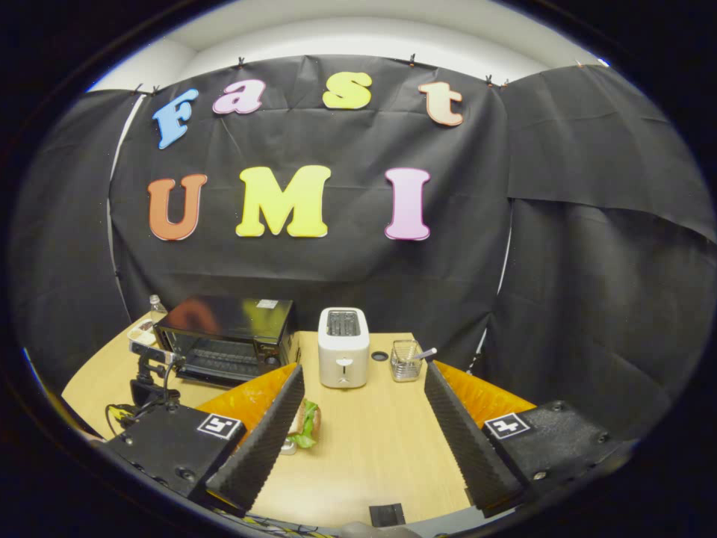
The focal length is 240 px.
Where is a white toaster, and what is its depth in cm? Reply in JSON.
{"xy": [342, 326], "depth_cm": 56.9}
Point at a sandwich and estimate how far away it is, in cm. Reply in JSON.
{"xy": [305, 427], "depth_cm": 32.1}
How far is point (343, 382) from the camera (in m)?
0.514
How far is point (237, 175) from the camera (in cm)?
76.0
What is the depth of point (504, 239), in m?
0.858
